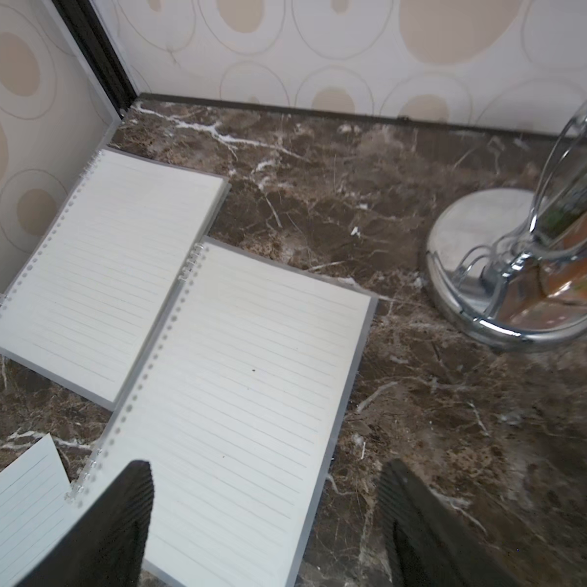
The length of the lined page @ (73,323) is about 26 centimeters.
